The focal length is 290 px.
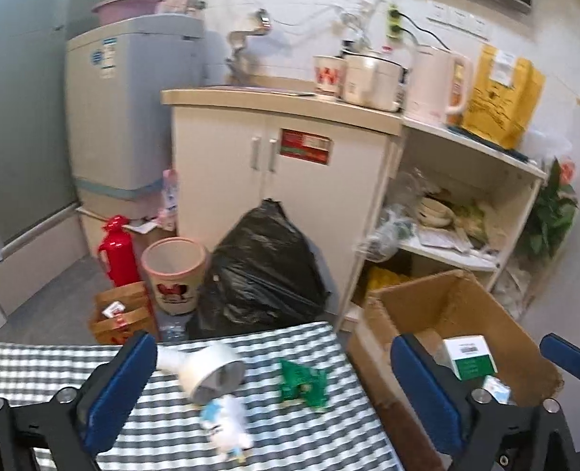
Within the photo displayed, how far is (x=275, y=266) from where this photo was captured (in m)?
0.834

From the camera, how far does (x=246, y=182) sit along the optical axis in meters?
0.897

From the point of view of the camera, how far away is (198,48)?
983 millimetres

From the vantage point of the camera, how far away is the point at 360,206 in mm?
815

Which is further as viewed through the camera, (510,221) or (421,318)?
(510,221)

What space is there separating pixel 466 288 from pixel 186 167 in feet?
2.942

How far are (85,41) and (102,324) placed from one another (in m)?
0.984

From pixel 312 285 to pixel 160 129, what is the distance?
762 mm

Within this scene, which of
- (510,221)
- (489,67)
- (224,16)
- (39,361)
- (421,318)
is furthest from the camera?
(224,16)

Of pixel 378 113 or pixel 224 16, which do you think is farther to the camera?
pixel 224 16

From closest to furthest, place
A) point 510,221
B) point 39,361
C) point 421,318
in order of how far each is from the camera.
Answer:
point 39,361 < point 421,318 < point 510,221

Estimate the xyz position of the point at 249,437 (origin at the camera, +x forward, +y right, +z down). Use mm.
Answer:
(244, -39, 205)

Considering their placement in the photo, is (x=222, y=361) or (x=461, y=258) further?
(x=461, y=258)

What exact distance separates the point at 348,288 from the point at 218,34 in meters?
1.204

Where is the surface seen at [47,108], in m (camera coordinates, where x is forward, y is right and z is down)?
(0.813, -0.990, -0.553)

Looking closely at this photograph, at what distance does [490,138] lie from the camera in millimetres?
700

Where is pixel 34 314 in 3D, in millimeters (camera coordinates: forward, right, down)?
(867, -1099, 327)

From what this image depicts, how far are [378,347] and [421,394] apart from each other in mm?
280

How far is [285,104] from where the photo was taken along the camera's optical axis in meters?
0.731

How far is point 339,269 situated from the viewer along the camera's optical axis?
3.060 ft

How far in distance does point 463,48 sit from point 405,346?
1193 millimetres

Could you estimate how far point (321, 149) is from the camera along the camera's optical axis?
77.6 centimetres

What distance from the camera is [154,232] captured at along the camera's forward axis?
1070mm
